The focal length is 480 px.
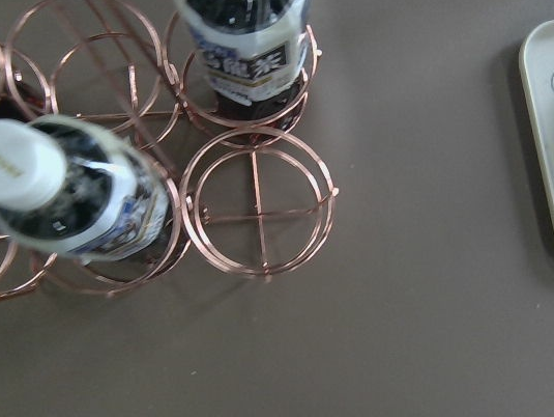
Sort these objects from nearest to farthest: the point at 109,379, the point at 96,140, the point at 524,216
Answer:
the point at 96,140 → the point at 109,379 → the point at 524,216

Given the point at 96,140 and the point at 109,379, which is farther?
the point at 109,379

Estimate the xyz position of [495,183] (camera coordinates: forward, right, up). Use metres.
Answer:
(0.385, 0.177, 0.021)

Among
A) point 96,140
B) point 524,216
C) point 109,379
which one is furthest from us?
point 524,216

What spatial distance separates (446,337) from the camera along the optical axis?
374 mm

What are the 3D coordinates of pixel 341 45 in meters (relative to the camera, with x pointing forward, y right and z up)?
(0.387, 0.052, 0.131)

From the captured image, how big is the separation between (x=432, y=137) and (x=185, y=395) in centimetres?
27.6

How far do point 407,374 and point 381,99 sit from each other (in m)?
0.218

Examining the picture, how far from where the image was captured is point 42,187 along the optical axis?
20.6 cm

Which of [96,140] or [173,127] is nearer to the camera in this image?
[96,140]

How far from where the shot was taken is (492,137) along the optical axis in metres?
0.388

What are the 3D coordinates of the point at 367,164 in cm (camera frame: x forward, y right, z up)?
(38.1, 7.2, 3.5)

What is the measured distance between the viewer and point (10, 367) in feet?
1.152

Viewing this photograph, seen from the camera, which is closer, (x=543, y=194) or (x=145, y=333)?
(x=145, y=333)

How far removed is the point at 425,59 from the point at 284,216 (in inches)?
6.78

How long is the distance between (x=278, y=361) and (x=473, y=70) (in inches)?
11.08

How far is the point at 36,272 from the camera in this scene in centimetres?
35.4

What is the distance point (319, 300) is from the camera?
370mm

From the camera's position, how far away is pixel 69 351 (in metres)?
0.356

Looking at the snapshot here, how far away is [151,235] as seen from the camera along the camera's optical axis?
11.54 inches

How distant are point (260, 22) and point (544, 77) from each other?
278 millimetres

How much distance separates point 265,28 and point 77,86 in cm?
20.1

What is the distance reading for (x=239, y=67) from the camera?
266mm
